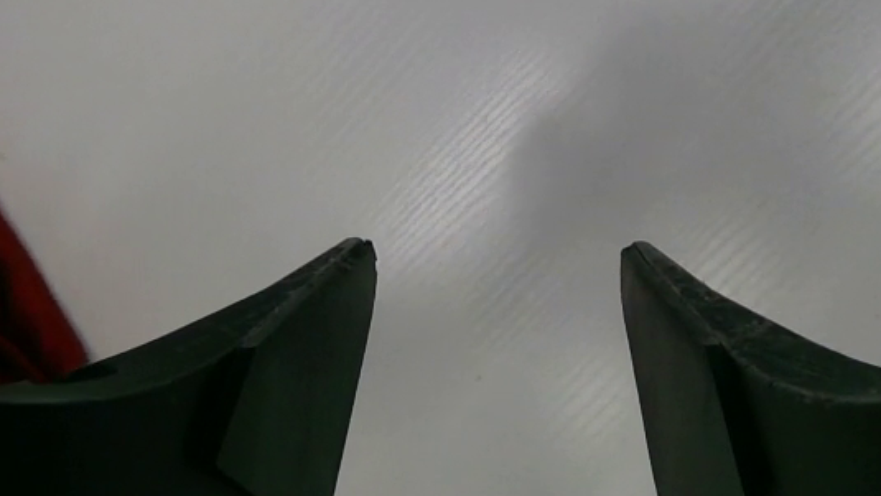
- Tell me whether the dark red cloth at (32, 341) is left or right of the end effector. Use a full sentence.
- To bring the tool in line with the dark red cloth, nudge it left.
- how far ahead of the gripper tips is the dark red cloth along its axis
Use a full sentence.
- The forward distance from the fingertips along the tool axis to the dark red cloth is 1.4in.
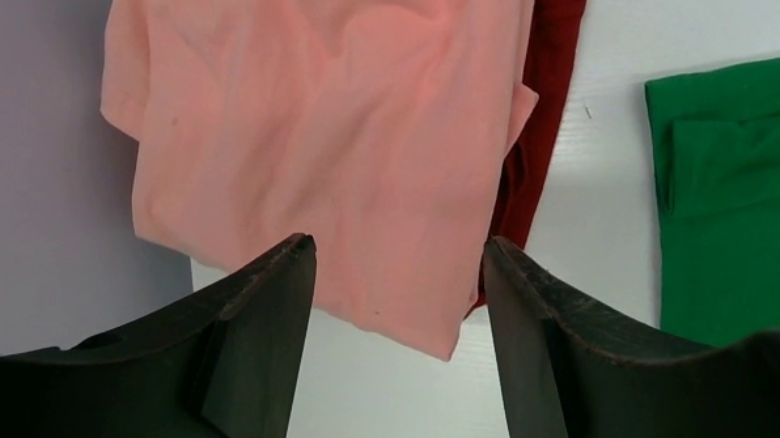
- Tell me whether the pink cloth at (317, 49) is left or right of the end effector. Use a full sentence.
- To bring the tool in line with the pink cloth, nudge it left.
- how far ahead of the gripper tips is the pink cloth along its axis
Use a full sentence.
- The forward distance from the fingertips along the tool axis to the pink cloth is 6.1in.
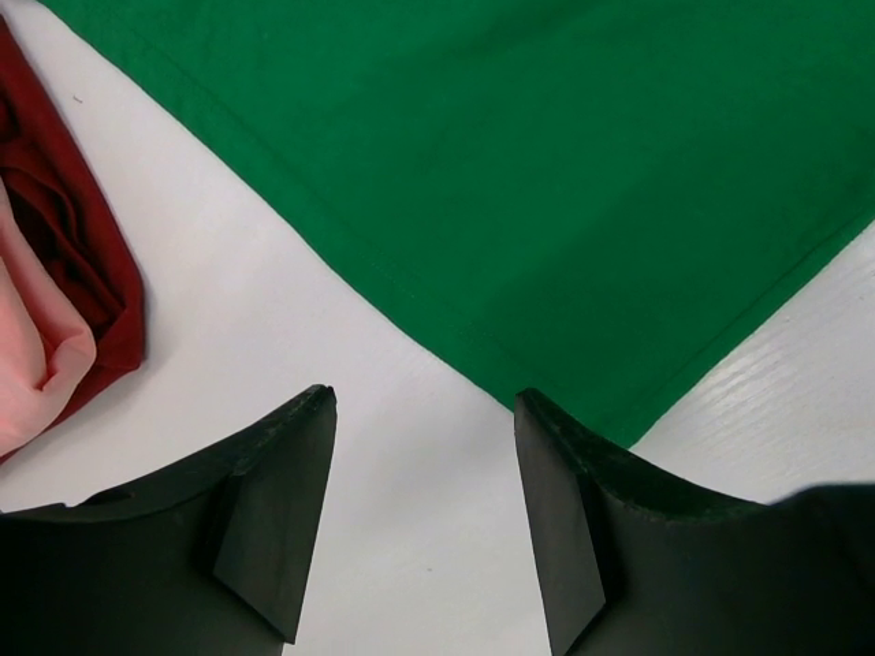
- Tell me whether the pink cloth at (47, 340) is left or right of the end effector. Use a full sentence.
- To bring the tool in line with the pink cloth at (47, 340), nudge it left.
- how far ahead of the gripper tips is the dark red cloth at (64, 219) along its axis
Use a full sentence.
- The forward distance from the fingertips along the tool axis to the dark red cloth at (64, 219) is 5.2in.
